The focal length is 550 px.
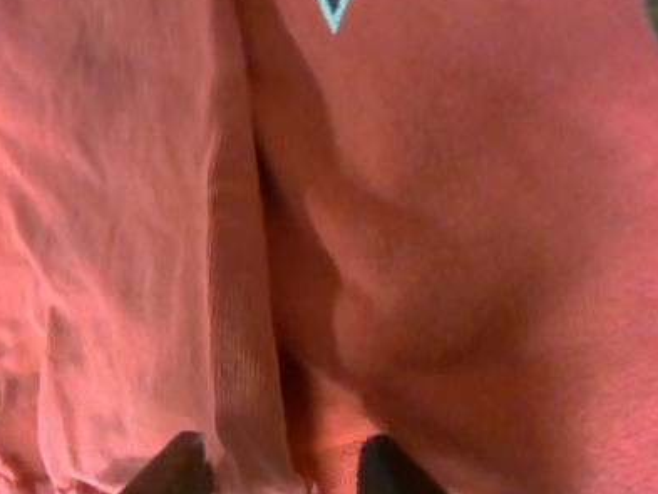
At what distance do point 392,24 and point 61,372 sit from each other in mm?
110

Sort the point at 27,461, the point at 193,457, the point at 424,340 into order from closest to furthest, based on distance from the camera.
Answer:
1. the point at 193,457
2. the point at 424,340
3. the point at 27,461

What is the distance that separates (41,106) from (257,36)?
0.186 feet

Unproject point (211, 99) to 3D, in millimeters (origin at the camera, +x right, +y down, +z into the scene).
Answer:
(-23, -28, 104)

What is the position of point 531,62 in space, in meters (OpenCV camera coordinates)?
(0.034, -0.031, 0.095)

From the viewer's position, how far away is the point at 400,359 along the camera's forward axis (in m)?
0.11

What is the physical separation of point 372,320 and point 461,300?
1.7 cm

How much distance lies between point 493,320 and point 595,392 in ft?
0.07

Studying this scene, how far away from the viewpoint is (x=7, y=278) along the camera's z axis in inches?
5.35

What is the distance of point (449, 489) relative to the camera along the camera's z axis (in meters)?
0.11

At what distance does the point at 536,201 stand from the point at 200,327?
6.6 centimetres

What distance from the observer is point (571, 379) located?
99mm

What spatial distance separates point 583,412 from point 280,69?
0.279ft

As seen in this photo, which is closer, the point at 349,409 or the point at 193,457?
the point at 193,457

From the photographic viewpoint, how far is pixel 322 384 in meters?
0.11

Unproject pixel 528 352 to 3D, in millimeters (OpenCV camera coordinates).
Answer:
(36, 19, 101)

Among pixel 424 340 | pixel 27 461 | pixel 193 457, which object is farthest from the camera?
pixel 27 461

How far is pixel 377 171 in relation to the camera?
105 millimetres

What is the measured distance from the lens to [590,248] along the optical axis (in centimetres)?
9.7

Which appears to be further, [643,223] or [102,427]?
[102,427]

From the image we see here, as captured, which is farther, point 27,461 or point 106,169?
point 27,461

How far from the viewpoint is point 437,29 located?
9.9cm

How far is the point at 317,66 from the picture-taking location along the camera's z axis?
0.347 ft
